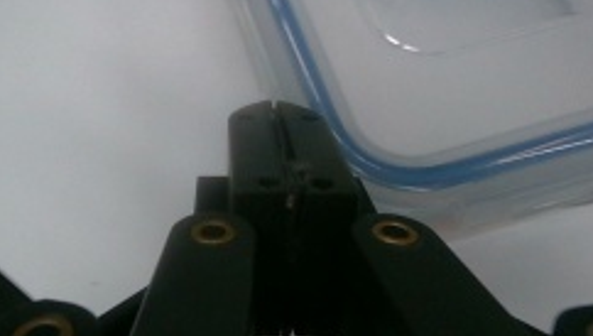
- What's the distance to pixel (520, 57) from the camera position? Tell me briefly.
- 19.5 cm from the camera.
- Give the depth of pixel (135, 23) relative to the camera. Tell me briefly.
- 19.6 cm, roughly.
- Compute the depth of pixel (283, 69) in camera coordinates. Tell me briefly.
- Approximately 18.8 cm.
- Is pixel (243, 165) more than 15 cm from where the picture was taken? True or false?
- False.
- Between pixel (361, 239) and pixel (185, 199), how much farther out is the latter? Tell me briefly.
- Roughly 9.2 cm farther from the camera.
